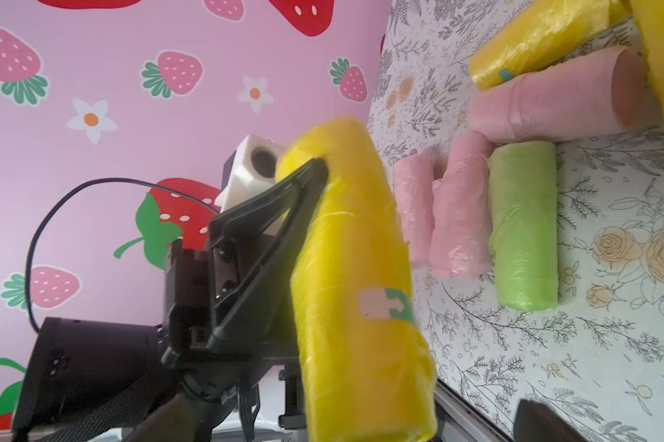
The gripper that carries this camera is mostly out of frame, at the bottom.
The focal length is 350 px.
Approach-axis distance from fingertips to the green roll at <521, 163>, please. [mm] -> Only counting the approach direction, the green roll at <521, 163> is forward of the fingertip plane by 237 mm.
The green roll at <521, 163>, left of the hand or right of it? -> The green roll at <521, 163> lies to the gripper's right.
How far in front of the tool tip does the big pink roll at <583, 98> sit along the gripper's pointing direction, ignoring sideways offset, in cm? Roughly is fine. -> Moving straight along its axis, the tool tip reaches the level of the big pink roll at <583, 98> after 22 cm.
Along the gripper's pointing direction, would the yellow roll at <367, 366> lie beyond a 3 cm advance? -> No
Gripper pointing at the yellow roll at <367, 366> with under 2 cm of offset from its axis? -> Yes
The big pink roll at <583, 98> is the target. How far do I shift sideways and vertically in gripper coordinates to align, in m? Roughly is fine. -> The alignment correction needed for the big pink roll at <583, 98> in gripper coordinates is 0.18 m right and 0.05 m up.
